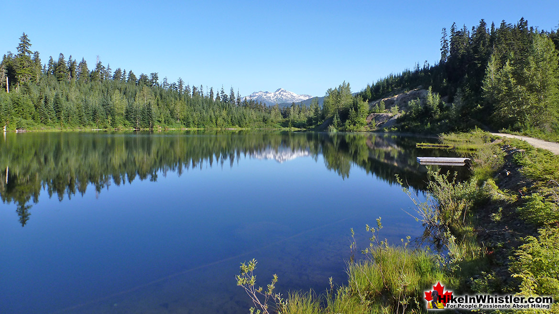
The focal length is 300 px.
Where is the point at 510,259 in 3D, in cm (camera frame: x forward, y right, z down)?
(526, 405, 180)

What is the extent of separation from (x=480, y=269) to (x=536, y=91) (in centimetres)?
3664

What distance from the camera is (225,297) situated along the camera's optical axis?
214 inches

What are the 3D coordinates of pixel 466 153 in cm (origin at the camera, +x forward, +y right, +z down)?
(2447, 1524, -29)

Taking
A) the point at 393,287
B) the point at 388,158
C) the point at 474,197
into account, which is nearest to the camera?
the point at 393,287

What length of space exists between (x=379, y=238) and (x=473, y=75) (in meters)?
68.4

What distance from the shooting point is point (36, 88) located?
78.9 meters

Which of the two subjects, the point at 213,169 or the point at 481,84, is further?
the point at 481,84

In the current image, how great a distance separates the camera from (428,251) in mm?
6719

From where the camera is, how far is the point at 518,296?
372cm

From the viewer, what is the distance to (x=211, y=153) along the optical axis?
28562mm

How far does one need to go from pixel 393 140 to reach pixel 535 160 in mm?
35420

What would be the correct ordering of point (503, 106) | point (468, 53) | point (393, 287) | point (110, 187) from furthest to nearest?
1. point (468, 53)
2. point (503, 106)
3. point (110, 187)
4. point (393, 287)

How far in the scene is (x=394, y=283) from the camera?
16.6ft

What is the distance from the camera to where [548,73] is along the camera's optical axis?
3138cm

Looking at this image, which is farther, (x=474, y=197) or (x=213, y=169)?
(x=213, y=169)

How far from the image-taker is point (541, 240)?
4875 mm

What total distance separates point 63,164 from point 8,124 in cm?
5512

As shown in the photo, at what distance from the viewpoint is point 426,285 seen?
509cm

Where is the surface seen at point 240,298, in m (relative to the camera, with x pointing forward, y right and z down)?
(5.44, -0.70, 2.56)

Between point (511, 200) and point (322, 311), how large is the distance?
6.67 meters

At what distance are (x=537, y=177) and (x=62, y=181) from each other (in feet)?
62.6

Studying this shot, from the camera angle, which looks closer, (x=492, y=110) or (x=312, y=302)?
(x=312, y=302)
